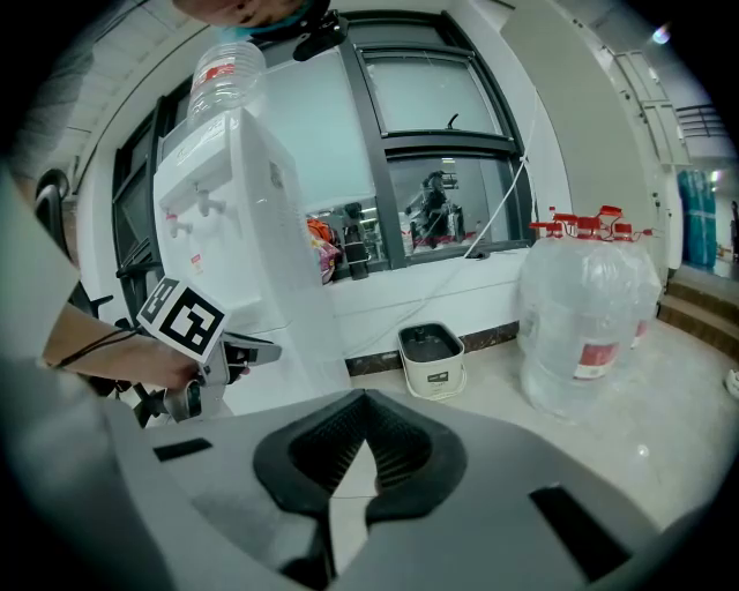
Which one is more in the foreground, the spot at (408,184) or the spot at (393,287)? the spot at (393,287)
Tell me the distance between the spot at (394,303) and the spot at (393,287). approximately 2.2 inches
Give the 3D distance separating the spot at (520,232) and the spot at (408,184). approximately 31.3 inches
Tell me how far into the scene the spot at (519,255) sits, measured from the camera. approximately 26.4 inches
